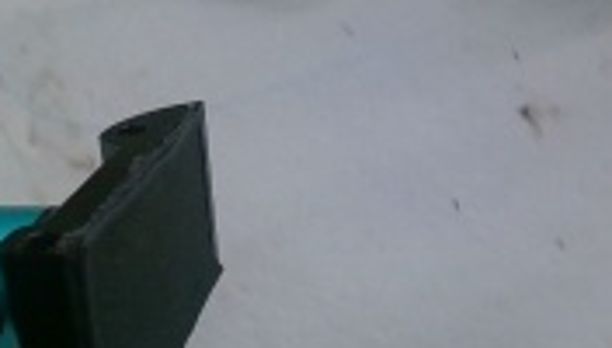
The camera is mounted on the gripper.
<question>Quick one: the surface at (412, 1) or the surface at (561, 262), which is farther out from the camera?</question>
<answer>the surface at (412, 1)</answer>
<question>Am I right that the surface at (415, 301) is closer to the camera than the surface at (133, 290), or not?</question>
<answer>no</answer>
<question>delta depth the surface at (419, 241) vs the surface at (109, 224)?</question>
<answer>9.6 centimetres</answer>
<question>Has the surface at (252, 304) got more than 10 centimetres of space between it and the camera?</question>
<answer>yes</answer>
